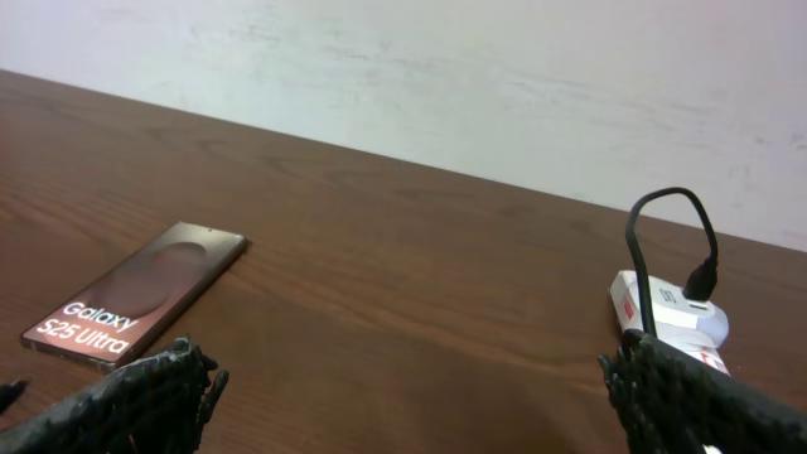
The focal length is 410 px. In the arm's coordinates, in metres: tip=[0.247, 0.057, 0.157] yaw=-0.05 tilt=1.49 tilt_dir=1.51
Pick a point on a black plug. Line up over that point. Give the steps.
Black plug: pixel (700, 280)
Where the gripper would land: below the picture
Error right in the picture ~ 0.240 m
Error up in the picture ~ 0.185 m
Picture right, in the arm's axes = (cos(yaw), sin(yaw)) = (cos(-0.05), sin(-0.05)) = (0.999, -0.050)
Picture up, in the arm's axes = (-sin(yaw), cos(yaw)) = (0.050, 0.999)
Move = error right * picture right + error up * picture up = 0.240 * (0.999, -0.050) + 0.185 * (0.050, 0.999) = (0.249, 0.173) m
New position = tip + move = (0.247, 0.057) + (0.249, 0.173) = (0.496, 0.230) m
Distance to move = sqrt(0.249**2 + 0.173**2) = 0.303 m
Lined up to begin with (within 0.02 m)? 0.303 >= 0.02, so no
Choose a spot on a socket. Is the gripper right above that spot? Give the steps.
Socket: pixel (662, 309)
Where the gripper would land: below the picture
Error right in the picture ~ 0.209 m
Error up in the picture ~ 0.169 m
Picture right, in the arm's axes = (cos(yaw), sin(yaw)) = (cos(-0.05), sin(-0.05)) = (0.999, -0.050)
Picture up, in the arm's axes = (-sin(yaw), cos(yaw)) = (0.050, 0.999)
Move = error right * picture right + error up * picture up = 0.209 * (0.999, -0.050) + 0.169 * (0.050, 0.999) = (0.217, 0.158) m
New position = tip + move = (0.247, 0.057) + (0.217, 0.158) = (0.464, 0.215) m
Distance to move = sqrt(0.217**2 + 0.158**2) = 0.268 m
Lined up (within 0.02 m)? 0.268 >= 0.02, so no
